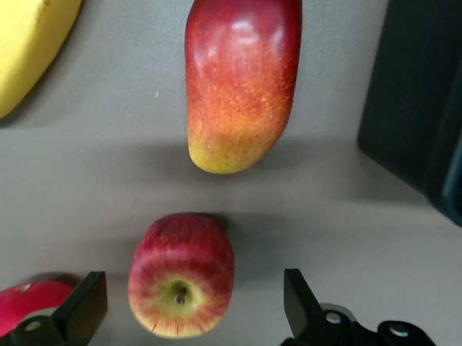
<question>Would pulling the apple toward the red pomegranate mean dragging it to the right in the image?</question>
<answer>No</answer>
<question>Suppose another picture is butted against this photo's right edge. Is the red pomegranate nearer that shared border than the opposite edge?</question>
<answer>No</answer>
